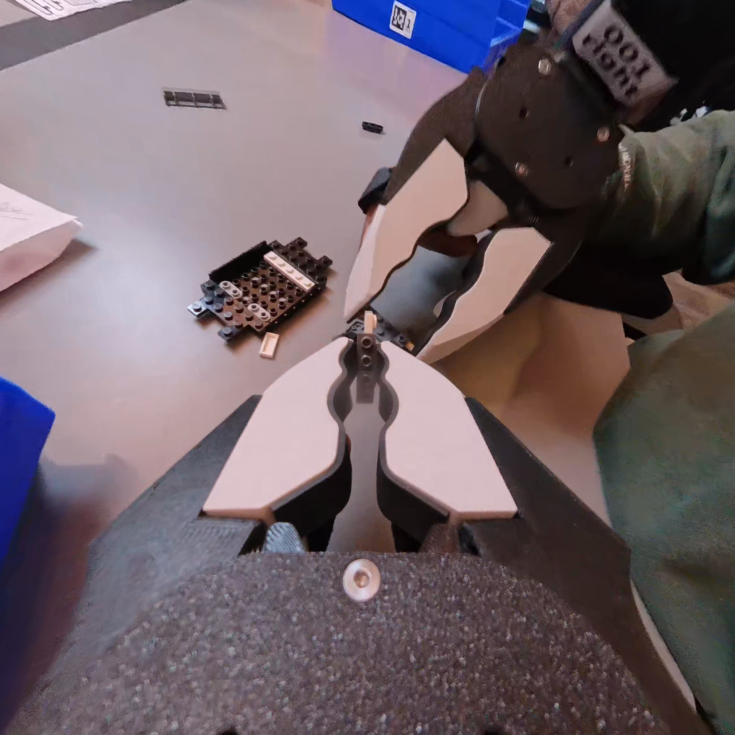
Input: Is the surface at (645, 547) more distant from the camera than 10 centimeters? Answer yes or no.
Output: yes
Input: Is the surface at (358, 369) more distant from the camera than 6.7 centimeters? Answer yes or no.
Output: yes
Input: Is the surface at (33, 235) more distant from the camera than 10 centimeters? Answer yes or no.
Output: yes
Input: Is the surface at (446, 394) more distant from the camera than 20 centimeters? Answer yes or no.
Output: no
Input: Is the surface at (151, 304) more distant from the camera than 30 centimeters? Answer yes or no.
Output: no
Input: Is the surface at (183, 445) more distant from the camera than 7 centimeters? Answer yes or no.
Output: yes
